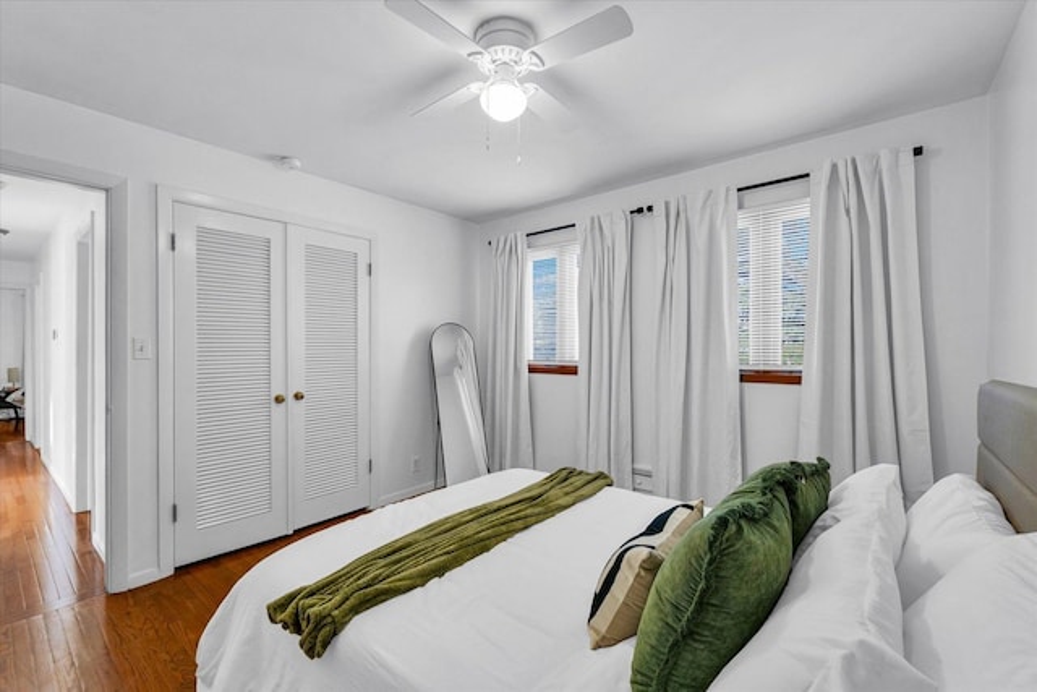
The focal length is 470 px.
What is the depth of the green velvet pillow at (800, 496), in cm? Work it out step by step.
Opposite edges: (751, 474), (799, 547)
Actual span ≈ 24.7 cm
Span in pixels = sqrt((799 - 751)^2 + (547 - 474)^2) = 87 px
Depth = focal length * actual span / span in pixels = 470 * 24.7 / 87 = 133.4 cm
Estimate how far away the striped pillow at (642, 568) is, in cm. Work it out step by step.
Opposite edges: (678, 504), (594, 649)
Actual span ≈ 40.0 cm
Span in pixels = sqrt((678 - 594)^2 + (649 - 504)^2) = 168 px
Depth = focal length * actual span / span in pixels = 470 * 40.0 / 168 = 111.9 cm
